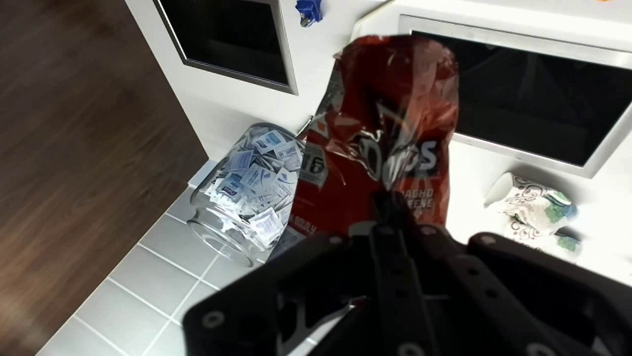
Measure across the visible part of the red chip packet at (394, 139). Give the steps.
Actual size ≈ 6.6 cm
Opposite edges: (309, 130), (448, 145)
Size in the image = sqrt((448 - 309)^2 + (145 - 130)^2) = 140 px
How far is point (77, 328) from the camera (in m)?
0.860
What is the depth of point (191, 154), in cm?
103.9
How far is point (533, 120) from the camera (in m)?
0.466
